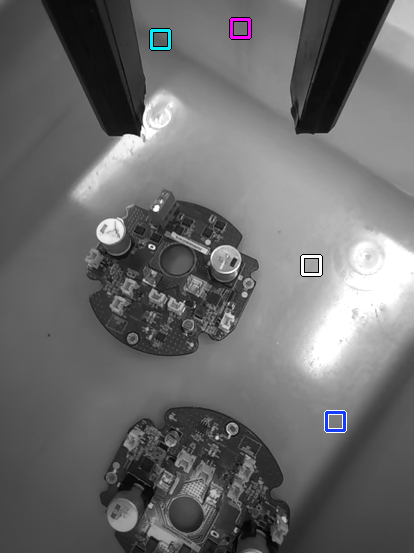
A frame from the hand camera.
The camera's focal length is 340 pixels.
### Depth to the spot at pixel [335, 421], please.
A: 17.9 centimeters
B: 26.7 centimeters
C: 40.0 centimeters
A: 17.9 centimeters

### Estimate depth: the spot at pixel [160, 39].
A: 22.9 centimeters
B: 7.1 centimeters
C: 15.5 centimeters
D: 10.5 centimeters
A: 22.9 centimeters

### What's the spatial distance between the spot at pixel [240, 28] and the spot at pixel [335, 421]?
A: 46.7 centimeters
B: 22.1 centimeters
B: 22.1 centimeters

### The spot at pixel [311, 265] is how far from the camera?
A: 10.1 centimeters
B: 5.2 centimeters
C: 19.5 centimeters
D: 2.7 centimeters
C: 19.5 centimeters

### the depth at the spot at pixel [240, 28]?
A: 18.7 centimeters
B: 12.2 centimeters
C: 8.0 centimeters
A: 18.7 centimeters

